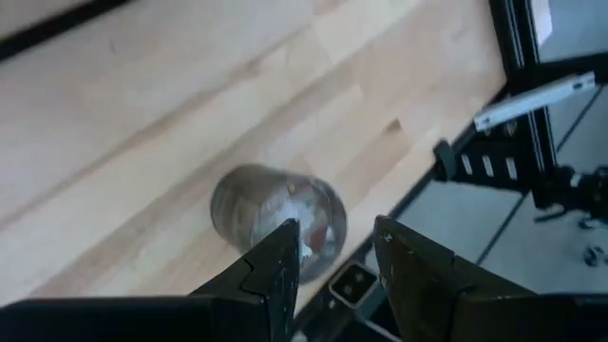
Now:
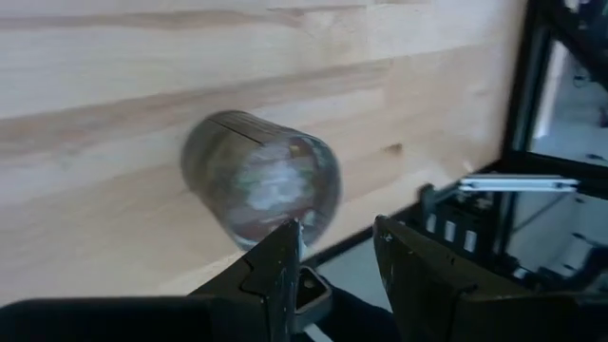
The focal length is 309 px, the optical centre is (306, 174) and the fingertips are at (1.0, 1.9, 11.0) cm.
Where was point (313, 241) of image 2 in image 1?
[340, 251]
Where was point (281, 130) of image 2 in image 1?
[276, 179]
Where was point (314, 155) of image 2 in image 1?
[311, 184]
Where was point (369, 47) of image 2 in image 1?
[328, 55]
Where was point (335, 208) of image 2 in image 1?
[346, 219]
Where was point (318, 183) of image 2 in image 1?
[325, 203]
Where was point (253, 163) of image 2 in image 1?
[263, 216]
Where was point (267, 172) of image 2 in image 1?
[279, 216]
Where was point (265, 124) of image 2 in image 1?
[263, 175]
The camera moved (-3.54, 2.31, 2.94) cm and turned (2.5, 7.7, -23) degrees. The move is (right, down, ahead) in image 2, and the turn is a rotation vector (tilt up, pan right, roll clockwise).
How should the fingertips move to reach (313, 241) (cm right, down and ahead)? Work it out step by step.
In image 1: (340, 251)
Lens distortion: small
With the camera's turn undone = (340, 251) rotated by (-2.5, -7.7, 23) degrees = (264, 264)
Disparity in x = 264 − 313 = -49 px
Pixels from centre = 264 − 306 = -42 px
Depth = (focal length × move right − pixels from centre × move ahead) ÷ disparity = (309 × (-3.54) − (-42) × 2.94) ÷ (-49) = (-1093.86 − (-123.48)) ÷ (-49) = -970.38 ÷ (-49) = 19.8 cm
Right of the camera = (x − centre x) × depth ÷ focal length = (313 − 306) × 19.8 ÷ 309 = 0.4 cm
Down from the camera = (y − centre y) × depth ÷ focal length = (241 − 174) × 19.8 ÷ 309 = 4.3 cm
Offset = (right, down, depth) − fingertips = (0.4, 4.3, 19.8) − (1.0, 1.9, 11.0) = (-0.6, 2.4, 8.8) cm
Between the fingers? no
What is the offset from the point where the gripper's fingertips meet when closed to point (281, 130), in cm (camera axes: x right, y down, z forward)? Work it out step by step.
In image 1: (276, 179)
Lens distortion: small
With the camera's turn undone = (276, 179) rotated by (-2.5, -7.7, 23) degrees = (232, 172)
Disparity in x = 232 − 281 = -49 px
Pixels from centre = 232 − 306 = -74 px
Depth = (focal length × move right − pixels from centre × move ahead) ÷ disparity = (309 × (-3.54) − (-74) × 2.94) ÷ (-49) = (-1093.86 − (-217.56)) ÷ (-49) = -876.3 ÷ (-49) = 17.9 cm
Right of the camera = (x − centre x) × depth ÷ focal length = (281 − 306) × 17.9 ÷ 309 = -1.4 cm
Down from the camera = (y − centre y) × depth ÷ focal length = (130 − 174) × 17.9 ÷ 309 = -2.5 cm
Offset = (right, down, depth) − fingertips = (-1.4, -2.5, 17.9) − (1.0, 1.9, 11.0) = (-2.4, -4.4, 6.9) cm
Between the fingers? no
